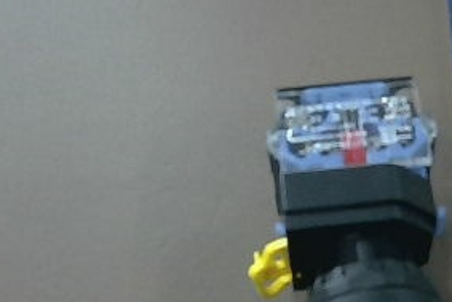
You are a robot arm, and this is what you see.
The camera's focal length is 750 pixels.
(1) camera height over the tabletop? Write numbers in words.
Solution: sixteen centimetres
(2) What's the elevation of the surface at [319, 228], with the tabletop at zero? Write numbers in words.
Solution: three centimetres
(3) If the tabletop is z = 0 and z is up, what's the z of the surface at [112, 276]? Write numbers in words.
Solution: zero centimetres
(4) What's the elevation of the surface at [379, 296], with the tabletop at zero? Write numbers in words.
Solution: three centimetres
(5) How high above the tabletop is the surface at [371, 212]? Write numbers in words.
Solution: three centimetres
